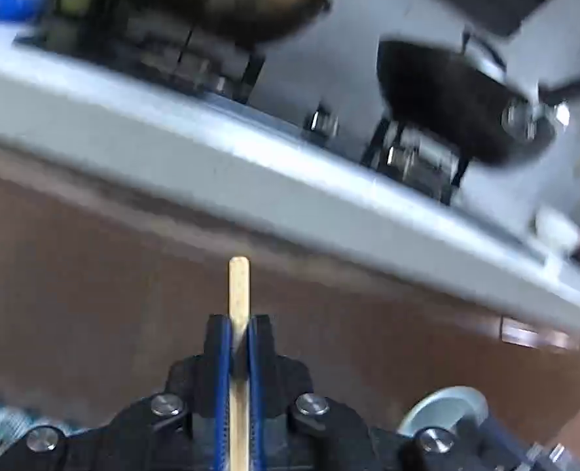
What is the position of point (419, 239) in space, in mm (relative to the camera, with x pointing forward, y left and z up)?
(304, -101, -3)

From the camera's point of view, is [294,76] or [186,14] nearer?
[186,14]

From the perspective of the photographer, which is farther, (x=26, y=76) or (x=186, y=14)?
(x=186, y=14)

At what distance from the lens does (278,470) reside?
6.7 centimetres

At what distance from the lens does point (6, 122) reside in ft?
0.630

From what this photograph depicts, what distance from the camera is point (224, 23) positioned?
1.361 ft

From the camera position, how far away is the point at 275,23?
428mm

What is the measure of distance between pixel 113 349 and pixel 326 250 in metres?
0.192

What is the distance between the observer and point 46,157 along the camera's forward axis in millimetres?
213

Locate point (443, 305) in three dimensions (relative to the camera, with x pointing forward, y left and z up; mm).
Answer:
(362, -148, -67)

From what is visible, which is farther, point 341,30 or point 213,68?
point 341,30

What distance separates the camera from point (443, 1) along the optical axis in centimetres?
76.6

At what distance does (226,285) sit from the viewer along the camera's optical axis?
0.293 m

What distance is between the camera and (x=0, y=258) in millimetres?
240

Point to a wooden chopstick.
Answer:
(237,434)

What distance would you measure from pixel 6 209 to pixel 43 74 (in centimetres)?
9.6

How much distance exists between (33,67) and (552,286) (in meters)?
0.541

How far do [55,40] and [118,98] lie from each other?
0.186m
